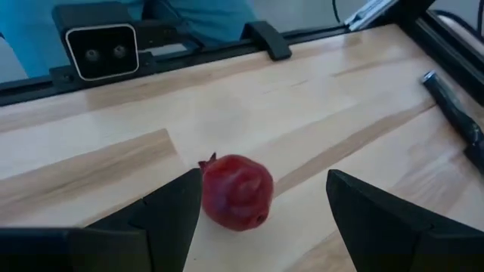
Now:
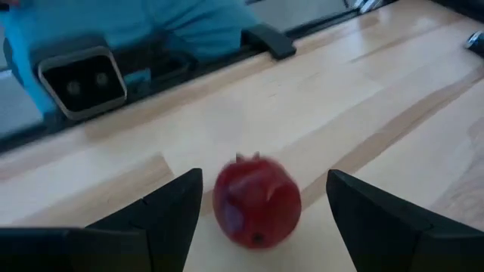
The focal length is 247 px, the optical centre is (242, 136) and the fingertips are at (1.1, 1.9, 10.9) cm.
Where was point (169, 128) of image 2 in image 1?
[172, 105]
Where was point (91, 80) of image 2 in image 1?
[110, 50]
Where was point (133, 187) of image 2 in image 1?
[138, 154]
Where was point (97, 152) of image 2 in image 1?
[104, 117]
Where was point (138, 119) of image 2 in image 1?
[144, 92]
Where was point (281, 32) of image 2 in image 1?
[280, 34]
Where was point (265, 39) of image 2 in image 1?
[266, 38]
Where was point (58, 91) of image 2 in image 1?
[77, 55]
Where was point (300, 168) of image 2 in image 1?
[277, 163]
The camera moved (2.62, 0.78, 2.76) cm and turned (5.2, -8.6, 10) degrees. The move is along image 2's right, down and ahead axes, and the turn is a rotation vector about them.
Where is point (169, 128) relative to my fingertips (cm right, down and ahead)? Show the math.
Match in image 1: (172, 105)
Lens distortion: small
Corrected for the turn = (172, 105) rotated by (-5.2, 8.6, -10) degrees = (209, 137)
Parallax in x = 209 - 169 = 40 px
Pixels from centre = 209 - 242 = -33 px
Depth = (focal length × move right - pixels from centre × move ahead) / parallax = (247 × 2.62 - (-33) × 2.76) / 40 = (647.14 - (-91.08)) / 40 = 738.22 / 40 = 18.5 cm
Right of the camera = (x - centre x) × depth / focal length = (169 - 242) × 18.5 / 247 = -5.5 cm
Down from the camera = (y - centre y) × depth / focal length = (128 - 136) × 18.5 / 247 = -0.6 cm
From the fingertips = (right, down, depth) - fingertips = (-5.5, -0.6, 18.5) - (1.1, 1.9, 10.9) = (-6.6, -2.5, 7.6) cm
Between the fingers? no
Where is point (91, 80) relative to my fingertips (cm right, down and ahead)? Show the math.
Match in image 1: (110, 50)
Lens distortion: small
Corrected for the turn = (110, 50) rotated by (-5.2, 8.6, -10) degrees = (147, 98)
Parallax in x = 147 - 91 = 56 px
Pixels from centre = 147 - 242 = -95 px
Depth = (focal length × move right - pixels from centre × move ahead) / parallax = (247 × 2.62 - (-95) × 2.76) / 56 = (647.14 - (-262.2)) / 56 = 909.34 / 56 = 16.2 cm
Right of the camera ≈ -10.0 cm
Down from the camera ≈ -3.8 cm
From the fingertips = (right, down, depth) - fingertips = (-10.0, -3.8, 16.2) - (1.1, 1.9, 10.9) = (-11.1, -5.7, 5.3) cm
Between the fingers? no
